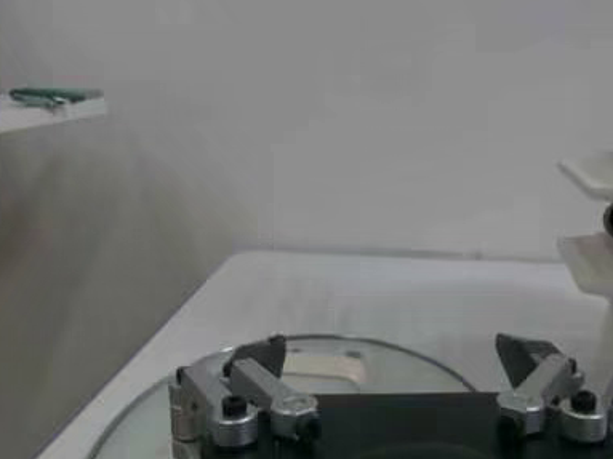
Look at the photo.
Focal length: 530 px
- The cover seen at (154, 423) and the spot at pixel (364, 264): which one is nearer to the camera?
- the cover seen at (154, 423)
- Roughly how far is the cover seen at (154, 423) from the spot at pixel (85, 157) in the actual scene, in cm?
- 47.4 cm
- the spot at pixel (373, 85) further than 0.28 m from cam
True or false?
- true
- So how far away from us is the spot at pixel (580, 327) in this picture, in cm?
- 49.6 cm
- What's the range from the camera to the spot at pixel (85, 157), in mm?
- 763 mm
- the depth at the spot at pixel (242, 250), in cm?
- 75.6 cm
